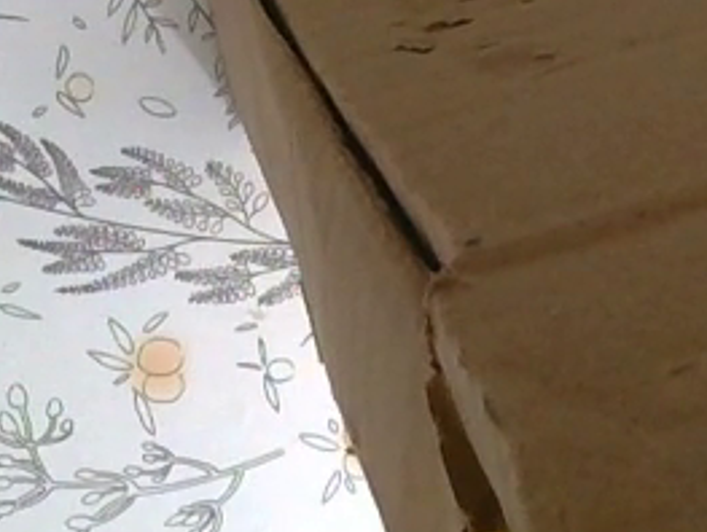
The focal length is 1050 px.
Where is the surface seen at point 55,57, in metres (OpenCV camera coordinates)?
(-0.063, -0.045, 0.233)

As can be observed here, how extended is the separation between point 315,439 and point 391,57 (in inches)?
5.96

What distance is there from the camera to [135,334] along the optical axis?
10.24 inches

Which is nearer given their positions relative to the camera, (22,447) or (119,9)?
(119,9)

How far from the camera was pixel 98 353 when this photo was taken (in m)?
0.260

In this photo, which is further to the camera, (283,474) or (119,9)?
(283,474)

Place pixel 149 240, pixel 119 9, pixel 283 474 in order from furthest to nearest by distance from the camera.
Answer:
pixel 283 474 > pixel 149 240 > pixel 119 9

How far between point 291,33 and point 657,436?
0.342ft

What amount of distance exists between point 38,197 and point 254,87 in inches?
2.74

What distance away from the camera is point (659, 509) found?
76 mm

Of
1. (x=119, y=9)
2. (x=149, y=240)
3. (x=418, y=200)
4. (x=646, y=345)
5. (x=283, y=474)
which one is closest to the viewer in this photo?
(x=646, y=345)

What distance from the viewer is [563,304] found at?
0.098 m

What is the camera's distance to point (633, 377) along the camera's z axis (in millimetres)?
88

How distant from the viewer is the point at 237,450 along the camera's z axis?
0.277 meters

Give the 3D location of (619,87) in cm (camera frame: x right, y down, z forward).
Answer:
(3.4, -2.3, 13.0)

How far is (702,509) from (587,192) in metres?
0.046

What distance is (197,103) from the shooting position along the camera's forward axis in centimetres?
24.3

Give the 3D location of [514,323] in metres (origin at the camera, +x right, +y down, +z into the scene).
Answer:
(0.015, 0.005, 0.097)

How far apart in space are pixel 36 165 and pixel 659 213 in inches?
6.61

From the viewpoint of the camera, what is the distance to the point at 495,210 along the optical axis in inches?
4.42

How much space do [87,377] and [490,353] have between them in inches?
7.21

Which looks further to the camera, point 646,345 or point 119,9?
point 119,9

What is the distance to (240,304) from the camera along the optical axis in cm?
26.2
